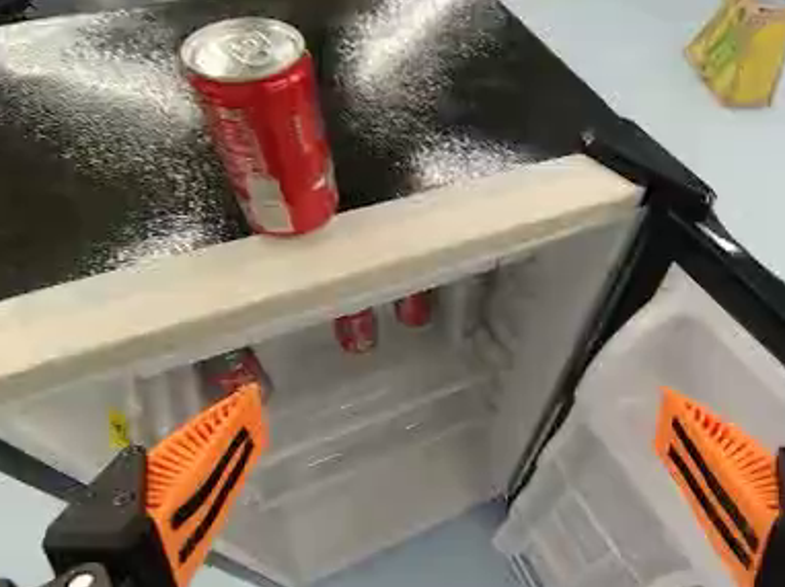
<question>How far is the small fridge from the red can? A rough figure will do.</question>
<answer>7 centimetres</answer>
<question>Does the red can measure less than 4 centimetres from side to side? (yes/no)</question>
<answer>no</answer>
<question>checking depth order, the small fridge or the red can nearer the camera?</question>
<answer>the red can</answer>
